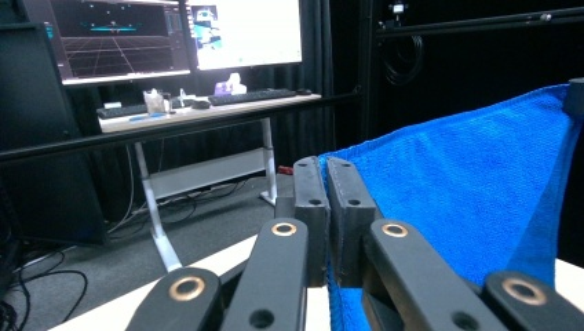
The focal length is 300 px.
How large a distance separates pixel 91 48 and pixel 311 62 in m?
1.597

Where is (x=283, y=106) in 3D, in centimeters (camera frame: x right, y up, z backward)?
(-3.9, 24.9, -126.6)

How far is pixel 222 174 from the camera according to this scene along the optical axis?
5.885 ft

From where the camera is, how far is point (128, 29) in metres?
1.346

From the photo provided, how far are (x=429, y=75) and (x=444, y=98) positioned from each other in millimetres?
130

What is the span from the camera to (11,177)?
1.420 meters

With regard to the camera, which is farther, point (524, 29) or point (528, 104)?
point (524, 29)

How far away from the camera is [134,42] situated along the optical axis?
4.501ft

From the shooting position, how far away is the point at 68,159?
1279 mm

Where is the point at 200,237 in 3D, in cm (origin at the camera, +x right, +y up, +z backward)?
(-51.6, -40.4, -167.7)

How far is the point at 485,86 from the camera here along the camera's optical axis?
1181mm

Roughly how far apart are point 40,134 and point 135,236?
72.5 centimetres

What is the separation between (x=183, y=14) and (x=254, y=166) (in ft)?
3.012

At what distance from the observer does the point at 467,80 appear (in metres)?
1.230

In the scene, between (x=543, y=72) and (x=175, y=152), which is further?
(x=175, y=152)

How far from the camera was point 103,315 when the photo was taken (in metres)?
0.427

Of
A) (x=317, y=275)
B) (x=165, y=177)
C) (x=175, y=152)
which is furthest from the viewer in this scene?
(x=175, y=152)

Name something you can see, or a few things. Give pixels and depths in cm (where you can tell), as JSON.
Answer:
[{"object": "blue towel", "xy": [470, 193]}, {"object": "keyboard", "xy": [251, 97], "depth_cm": 146.4}]
